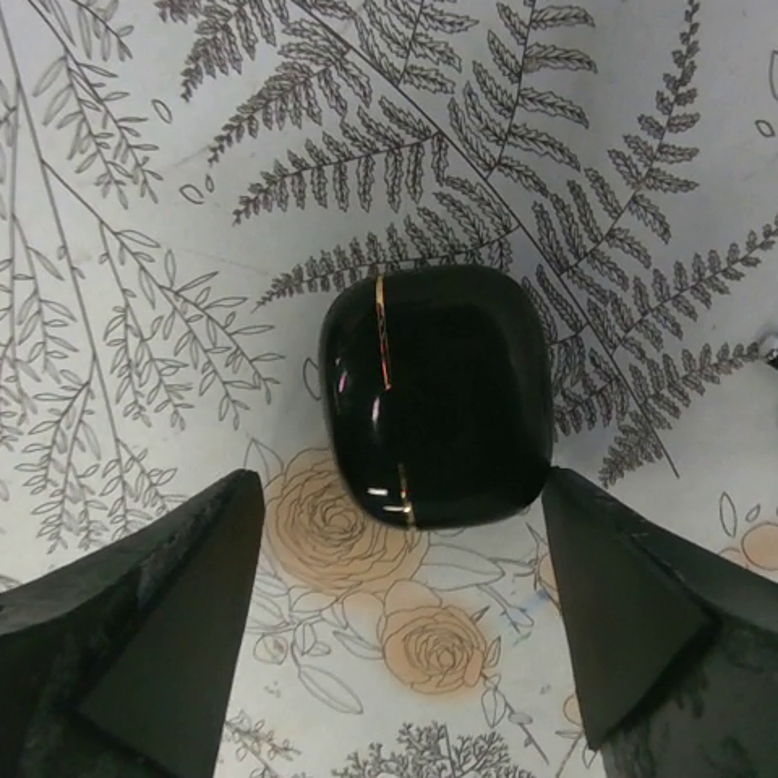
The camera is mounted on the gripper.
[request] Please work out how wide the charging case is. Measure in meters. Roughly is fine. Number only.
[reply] 0.04
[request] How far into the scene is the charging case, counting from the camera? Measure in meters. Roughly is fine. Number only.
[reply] 0.13
